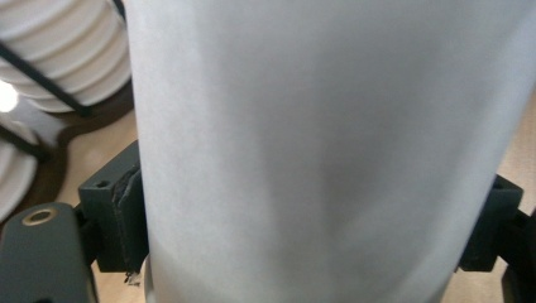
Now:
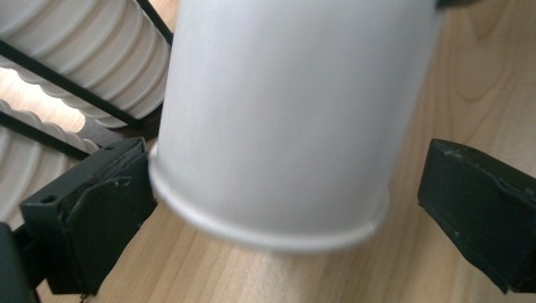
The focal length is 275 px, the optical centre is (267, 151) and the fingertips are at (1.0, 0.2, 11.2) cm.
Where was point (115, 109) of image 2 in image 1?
[61, 90]
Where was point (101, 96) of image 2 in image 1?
[46, 73]
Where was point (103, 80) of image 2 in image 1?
[50, 55]
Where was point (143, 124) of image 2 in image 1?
[90, 112]
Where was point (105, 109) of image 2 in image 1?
[50, 89]
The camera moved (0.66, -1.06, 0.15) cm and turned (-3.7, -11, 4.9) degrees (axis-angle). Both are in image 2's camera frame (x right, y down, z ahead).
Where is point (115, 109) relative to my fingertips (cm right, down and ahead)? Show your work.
In image 1: (61, 90)
Lens distortion: small
Without the rotation = (61, 90) rotated by (3.7, 11, -4.9) degrees = (127, 93)
Parallax in y = 93 - 109 = -16 px
Pixels from centre = 93 - 151 = -58 px
Depth = (focal length * move down - pixels from centre * move ahead) / parallax = (275 * (-1.06) - (-58) * 0.15) / (-16) = (-291.5 - (-8.7)) / (-16) = -282.8 / (-16) = 17.7 cm
Right of the camera ≈ -9.9 cm
Down from the camera ≈ -2.8 cm
Offset = (right, down, depth) - fingertips = (-9.9, -2.8, 17.7) - (1.0, 0.2, 11.2) = (-10.9, -3.0, 6.5) cm
Between the fingers? no
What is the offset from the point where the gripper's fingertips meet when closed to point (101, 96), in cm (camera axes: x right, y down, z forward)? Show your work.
In image 1: (46, 73)
Lens distortion: small
Without the rotation = (46, 73) rotated by (3.7, 11, -4.9) degrees = (114, 79)
Parallax in y = 79 - 96 = -17 px
Pixels from centre = 79 - 151 = -72 px
Depth = (focal length * move down - pixels from centre * move ahead) / parallax = (275 * (-1.06) - (-72) * 0.15) / (-17) = (-291.5 - (-10.8)) / (-17) = -280.7 / (-17) = 16.5 cm
Right of the camera = (x - centre x) * depth / focal length = (101 - 267) * 16.5 / 275 = -10.0 cm
Down from the camera = (y - centre y) * depth / focal length = (96 - 151) * 16.5 / 275 = -3.3 cm
Offset = (right, down, depth) - fingertips = (-10.0, -3.3, 16.5) - (1.0, 0.2, 11.2) = (-11.0, -3.5, 5.3) cm
Between the fingers? no
